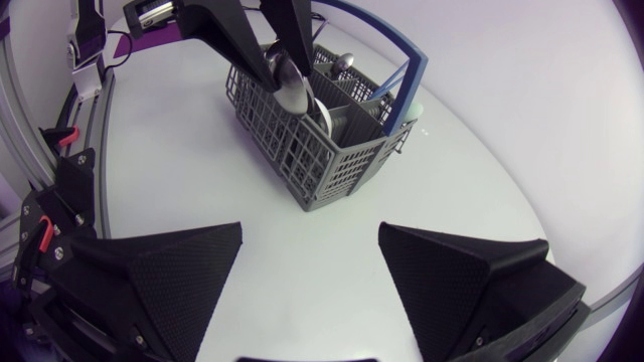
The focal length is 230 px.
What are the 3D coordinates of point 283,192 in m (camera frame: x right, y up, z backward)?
(-0.038, -0.030, -0.293)

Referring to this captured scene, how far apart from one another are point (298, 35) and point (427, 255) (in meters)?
0.147

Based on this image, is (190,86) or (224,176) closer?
(224,176)

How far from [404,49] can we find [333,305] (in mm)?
264

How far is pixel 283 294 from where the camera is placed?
0.212 meters

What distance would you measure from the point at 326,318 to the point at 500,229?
0.419 metres

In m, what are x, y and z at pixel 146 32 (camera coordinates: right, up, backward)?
(-0.576, 0.474, -0.526)

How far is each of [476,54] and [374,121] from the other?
59.9 centimetres

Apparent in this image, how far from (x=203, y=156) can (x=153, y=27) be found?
2.185 ft

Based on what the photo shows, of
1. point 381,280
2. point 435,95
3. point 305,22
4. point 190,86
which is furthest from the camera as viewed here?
point 435,95

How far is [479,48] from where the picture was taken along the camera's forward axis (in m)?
0.491

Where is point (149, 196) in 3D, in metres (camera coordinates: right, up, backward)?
(-0.205, -0.034, -0.234)

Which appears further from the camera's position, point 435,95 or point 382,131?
point 435,95

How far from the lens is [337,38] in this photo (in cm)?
78.6

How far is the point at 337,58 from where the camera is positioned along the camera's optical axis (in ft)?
1.084

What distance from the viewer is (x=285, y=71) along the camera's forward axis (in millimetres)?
148

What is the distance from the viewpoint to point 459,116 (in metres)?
0.636

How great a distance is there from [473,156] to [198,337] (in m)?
0.652

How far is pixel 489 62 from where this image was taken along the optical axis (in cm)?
48.2

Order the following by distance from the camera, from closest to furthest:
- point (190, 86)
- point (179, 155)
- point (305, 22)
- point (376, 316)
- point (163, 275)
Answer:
point (163, 275) → point (305, 22) → point (376, 316) → point (179, 155) → point (190, 86)

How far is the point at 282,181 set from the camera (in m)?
0.303

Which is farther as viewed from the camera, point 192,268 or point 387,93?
point 387,93

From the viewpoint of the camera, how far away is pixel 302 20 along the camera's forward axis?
0.131 meters
